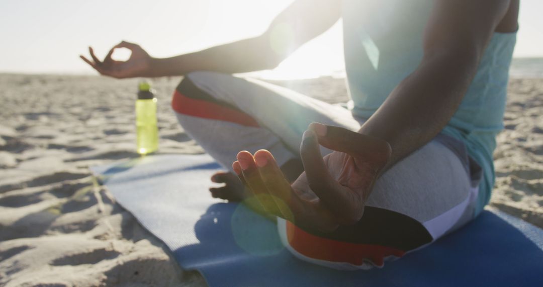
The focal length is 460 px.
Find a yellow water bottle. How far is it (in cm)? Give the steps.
Location: (146, 120)
Opposite edges: (145, 81), (147, 153)
Size in the image = sqrt((147 - 145)^2 + (153 - 81)^2) = 72 px
Real size: about 23.5 cm
Depth = focal length * real size / size in the image = 460 * 23.5 / 72 = 150.1 cm
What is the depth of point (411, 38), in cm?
78.5
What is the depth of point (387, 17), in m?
0.81
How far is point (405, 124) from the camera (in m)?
0.54
